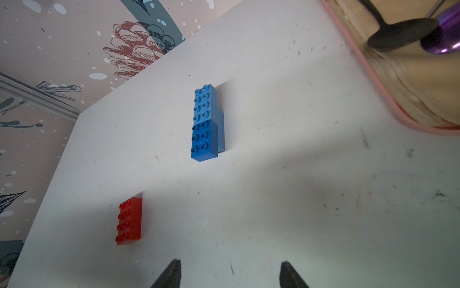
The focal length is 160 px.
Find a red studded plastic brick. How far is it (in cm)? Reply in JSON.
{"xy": [130, 216], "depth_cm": 26.0}
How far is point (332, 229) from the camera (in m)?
0.146
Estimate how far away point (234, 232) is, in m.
0.189
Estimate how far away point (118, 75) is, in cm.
48.8
